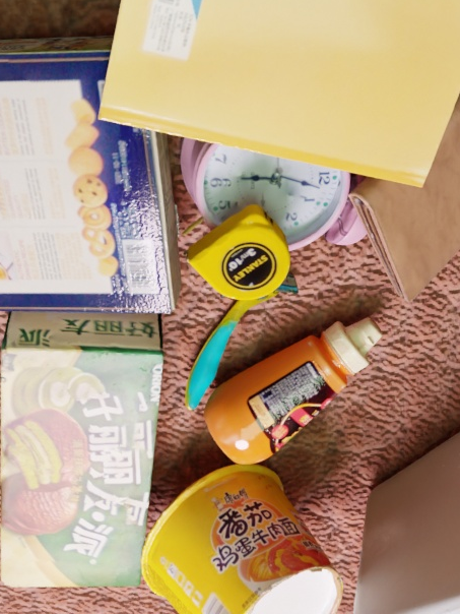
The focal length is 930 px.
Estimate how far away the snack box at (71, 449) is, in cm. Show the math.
Edges: (77, 312), (74, 587)
Actual size across the view ≈ 21.3 cm
Apparent size = √((77 − 74)² + (587 − 312)²) = 275 px
Distance from the camera = focal length × actual size / apparent size = 930 × 21.3 / 275 = 72.0 cm
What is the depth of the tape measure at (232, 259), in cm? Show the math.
Edges: (210, 286), (281, 230)
Actual size across the view ≈ 5.8 cm
Apparent size = √((281 − 210)² + (286 − 230)²) = 90 px
Distance from the camera = focal length × actual size / apparent size = 930 × 5.8 / 90 = 59.9 cm
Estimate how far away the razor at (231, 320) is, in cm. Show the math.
Edges: (294, 274), (185, 399)
Actual size across the view ≈ 12.5 cm
Apparent size = √((294 − 185)² + (399 − 274)²) = 166 px
Distance from the camera = focal length × actual size / apparent size = 930 × 12.5 / 166 = 70.0 cm
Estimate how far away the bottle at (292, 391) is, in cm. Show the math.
Edges: (216, 444), (375, 324)
Actual size across the view ≈ 15.2 cm
Apparent size = √((375 − 216)² + (444 − 324)²) = 199 px
Distance from the camera = focal length × actual size / apparent size = 930 × 15.2 / 199 = 71.0 cm
